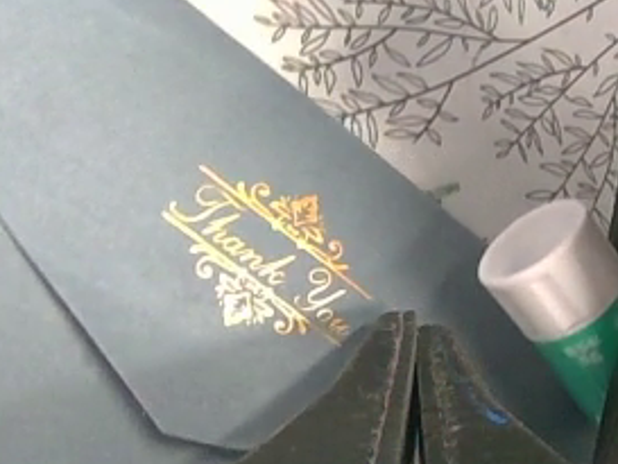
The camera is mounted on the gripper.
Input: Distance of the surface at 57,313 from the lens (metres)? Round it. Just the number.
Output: 0.13
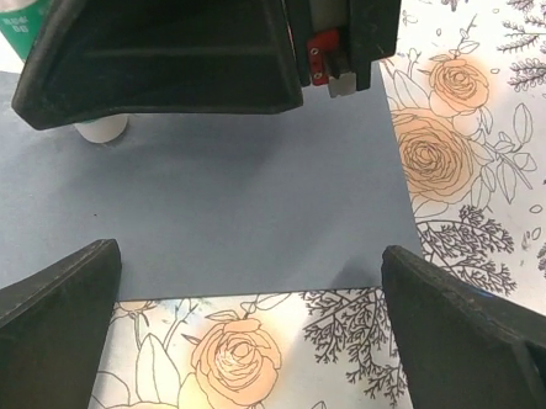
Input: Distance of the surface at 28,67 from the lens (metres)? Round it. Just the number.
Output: 0.12
